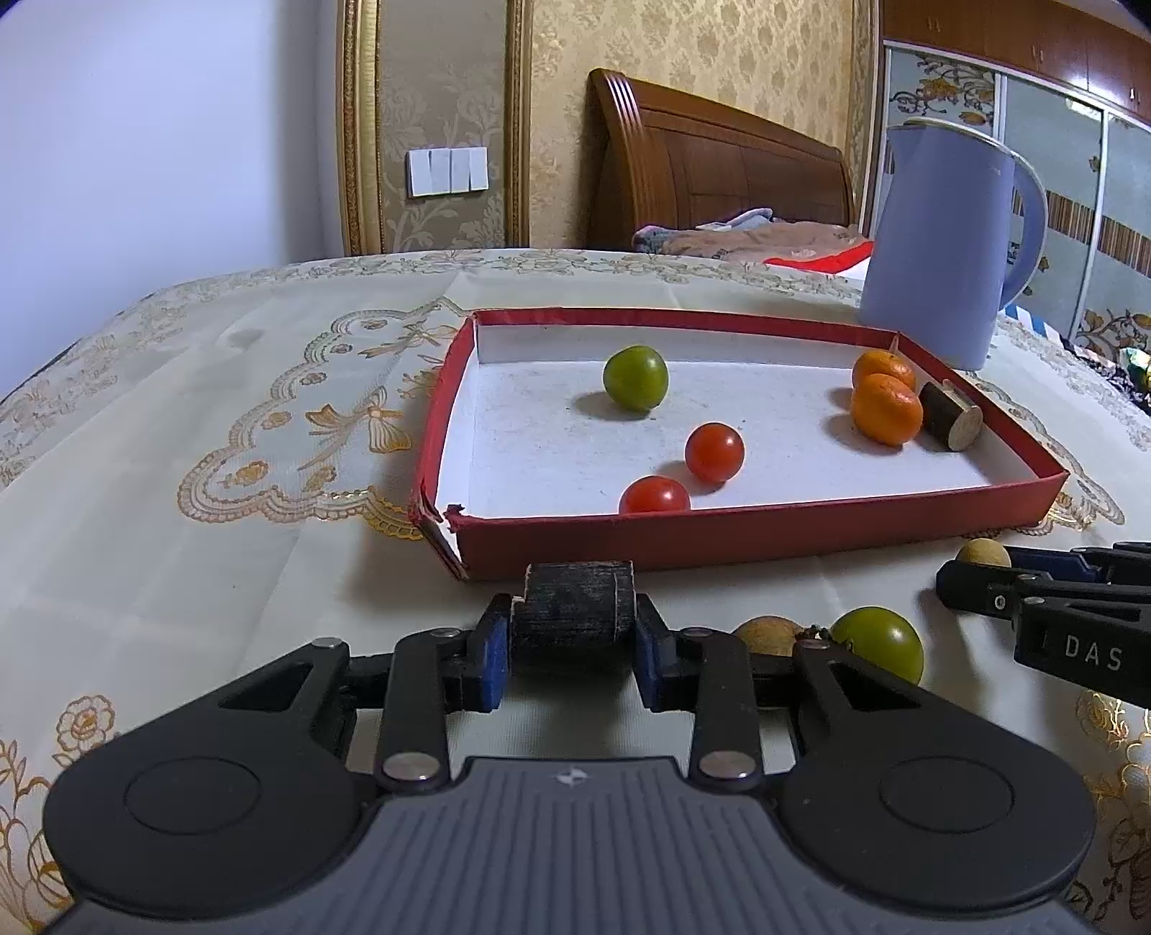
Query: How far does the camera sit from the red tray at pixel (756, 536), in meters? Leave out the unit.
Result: 0.179
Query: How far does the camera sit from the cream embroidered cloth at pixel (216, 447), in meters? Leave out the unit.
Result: 0.247
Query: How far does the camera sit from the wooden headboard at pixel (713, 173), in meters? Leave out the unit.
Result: 1.329
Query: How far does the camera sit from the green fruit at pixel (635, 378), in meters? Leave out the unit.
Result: 0.270
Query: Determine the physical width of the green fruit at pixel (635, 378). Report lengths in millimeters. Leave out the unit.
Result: 34
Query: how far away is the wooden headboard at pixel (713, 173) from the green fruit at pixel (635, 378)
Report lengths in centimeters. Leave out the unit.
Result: 139.3
